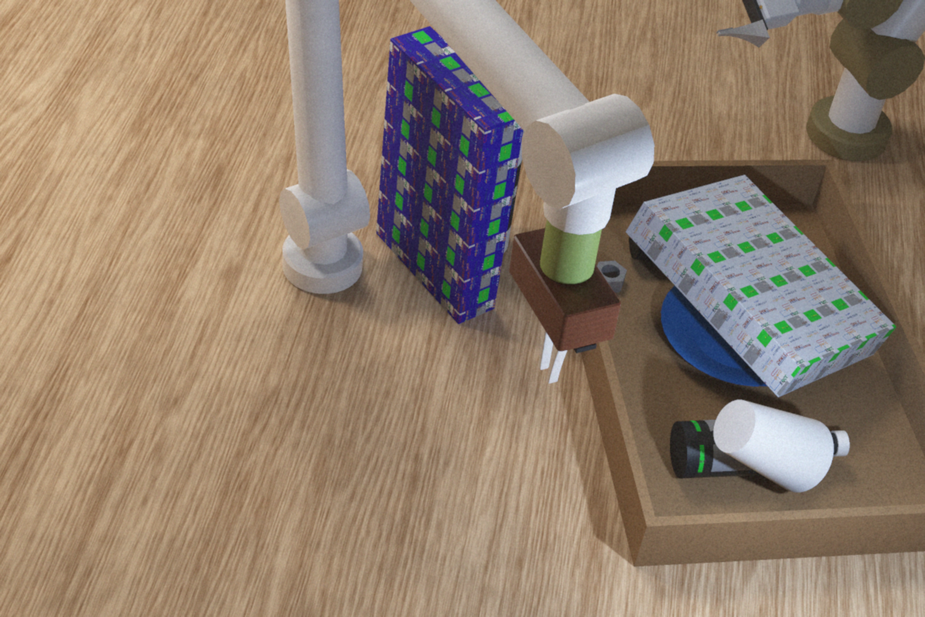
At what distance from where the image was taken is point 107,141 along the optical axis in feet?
6.483

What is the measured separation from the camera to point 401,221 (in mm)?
1822

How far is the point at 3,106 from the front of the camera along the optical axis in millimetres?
2007

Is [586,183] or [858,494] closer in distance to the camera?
[586,183]

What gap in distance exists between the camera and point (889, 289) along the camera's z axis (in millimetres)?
1808

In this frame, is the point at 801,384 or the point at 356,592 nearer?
the point at 356,592

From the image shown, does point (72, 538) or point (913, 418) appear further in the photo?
point (913, 418)

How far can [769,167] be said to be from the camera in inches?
77.30

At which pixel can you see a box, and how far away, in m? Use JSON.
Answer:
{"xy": [760, 282], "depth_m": 1.706}

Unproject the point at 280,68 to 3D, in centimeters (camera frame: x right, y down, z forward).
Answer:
(-27.3, -36.0, 213.2)

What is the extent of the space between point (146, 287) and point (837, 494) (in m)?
0.876

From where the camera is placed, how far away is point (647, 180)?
6.405 feet

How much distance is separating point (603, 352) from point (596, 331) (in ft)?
1.218

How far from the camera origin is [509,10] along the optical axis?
2299mm

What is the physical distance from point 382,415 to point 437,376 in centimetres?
9.3

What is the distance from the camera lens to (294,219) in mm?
1751

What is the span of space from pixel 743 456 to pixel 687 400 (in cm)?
22.5

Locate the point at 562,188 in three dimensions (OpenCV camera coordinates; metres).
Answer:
(0.085, -0.102, 1.206)
